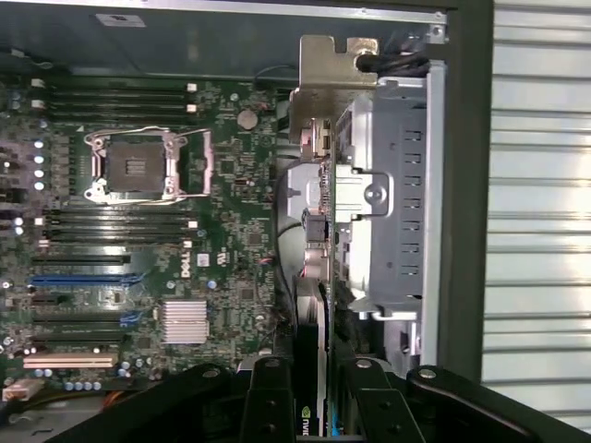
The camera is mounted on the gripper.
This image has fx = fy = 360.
The gpu @ 312,314 closer than 200 millimetres to the lens?
a. No b. Yes
=> b.
For this photo, is point 536,230 or point 231,58 closer to the camera?
a. point 231,58 b. point 536,230
=> a.
depth of point 462,331
a. 243 millimetres b. 52 millimetres c. 87 millimetres d. 145 millimetres
=> a.
Camera-to-point 546,86 range?
a. 586 millimetres b. 906 millimetres c. 379 millimetres
=> c.
depth from camera for point 567,105
a. 381 millimetres b. 599 millimetres
=> a.
How far is point 217,298 from me, looking through this camera?
a. 380 millimetres b. 188 millimetres c. 267 millimetres
=> a.
